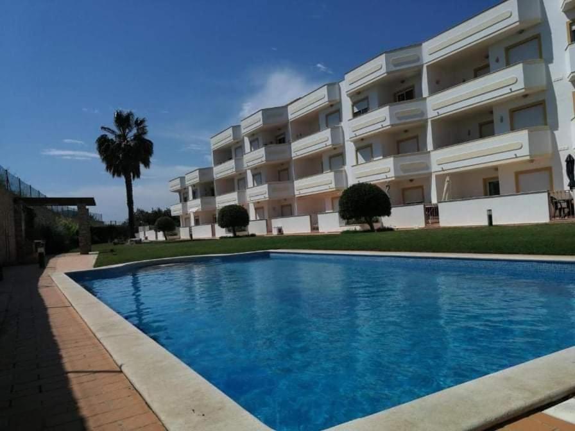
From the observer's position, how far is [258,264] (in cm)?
1602

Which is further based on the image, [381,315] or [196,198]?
[196,198]

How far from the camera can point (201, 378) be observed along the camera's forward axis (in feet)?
11.3

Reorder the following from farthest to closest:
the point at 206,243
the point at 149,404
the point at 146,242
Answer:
the point at 146,242
the point at 206,243
the point at 149,404

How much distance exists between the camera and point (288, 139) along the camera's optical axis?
119 feet

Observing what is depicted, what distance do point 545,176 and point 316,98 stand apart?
17417 millimetres

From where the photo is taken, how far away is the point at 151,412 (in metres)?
2.91

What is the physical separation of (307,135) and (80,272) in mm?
24608

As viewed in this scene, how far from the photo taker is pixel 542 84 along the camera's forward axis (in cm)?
1877

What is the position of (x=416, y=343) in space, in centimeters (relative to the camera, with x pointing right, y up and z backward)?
(175, -174, -550)

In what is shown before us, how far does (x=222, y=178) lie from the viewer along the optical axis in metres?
45.3

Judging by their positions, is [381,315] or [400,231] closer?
[381,315]

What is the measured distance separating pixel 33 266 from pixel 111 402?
56.7 feet

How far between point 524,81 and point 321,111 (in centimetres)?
1591

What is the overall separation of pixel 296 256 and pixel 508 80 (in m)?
13.4

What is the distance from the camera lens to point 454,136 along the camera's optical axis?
24.4 m

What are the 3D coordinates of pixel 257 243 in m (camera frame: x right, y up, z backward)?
(-1.67, -1.57, -22.64)

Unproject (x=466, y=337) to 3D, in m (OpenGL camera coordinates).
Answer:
(2.49, -1.69, -5.60)

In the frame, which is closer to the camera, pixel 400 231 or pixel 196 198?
pixel 400 231

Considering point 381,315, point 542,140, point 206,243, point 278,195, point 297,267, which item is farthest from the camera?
point 278,195

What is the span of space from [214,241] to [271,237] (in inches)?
223

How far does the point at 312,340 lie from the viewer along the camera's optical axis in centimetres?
594

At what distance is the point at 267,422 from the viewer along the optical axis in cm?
375
